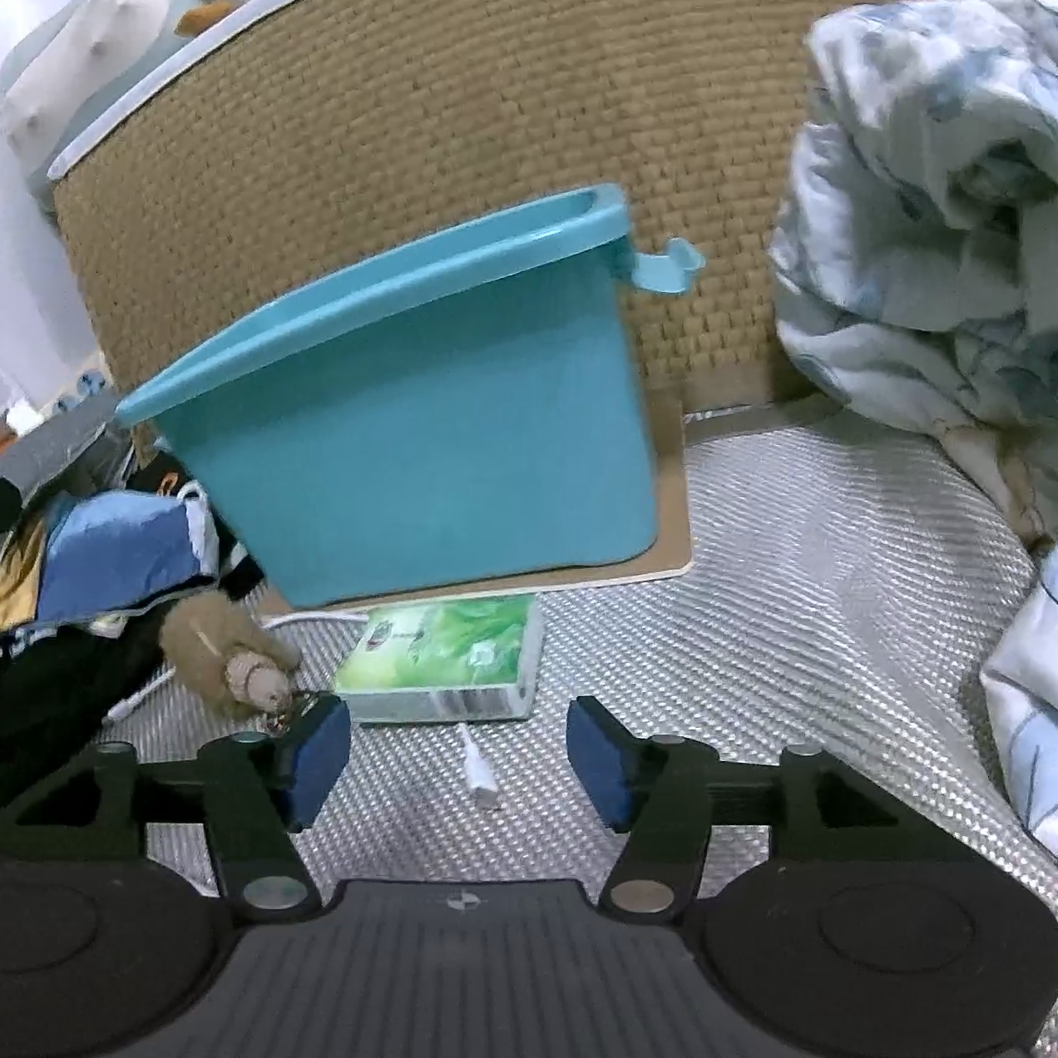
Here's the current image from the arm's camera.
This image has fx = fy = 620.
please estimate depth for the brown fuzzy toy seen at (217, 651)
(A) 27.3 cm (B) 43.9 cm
(A) 27.3 cm
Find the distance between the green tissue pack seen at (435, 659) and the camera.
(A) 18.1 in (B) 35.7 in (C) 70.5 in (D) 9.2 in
(D) 9.2 in
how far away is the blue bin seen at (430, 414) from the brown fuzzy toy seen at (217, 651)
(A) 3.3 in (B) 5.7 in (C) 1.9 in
(B) 5.7 in
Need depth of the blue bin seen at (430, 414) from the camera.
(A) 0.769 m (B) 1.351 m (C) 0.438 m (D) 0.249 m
(D) 0.249 m
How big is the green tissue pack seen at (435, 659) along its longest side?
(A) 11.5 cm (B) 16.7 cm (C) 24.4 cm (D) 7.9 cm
(D) 7.9 cm
